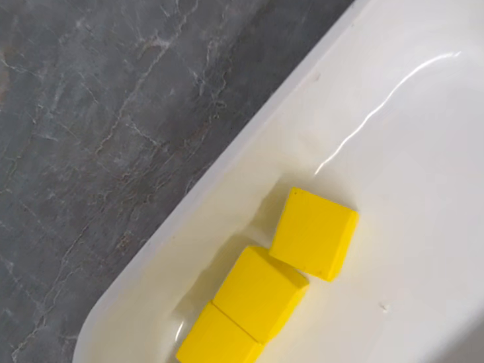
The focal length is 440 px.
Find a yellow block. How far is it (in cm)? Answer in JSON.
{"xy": [315, 225], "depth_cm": 18.7}
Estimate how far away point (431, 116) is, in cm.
20.3
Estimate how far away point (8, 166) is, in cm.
26.9
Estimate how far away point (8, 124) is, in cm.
26.9
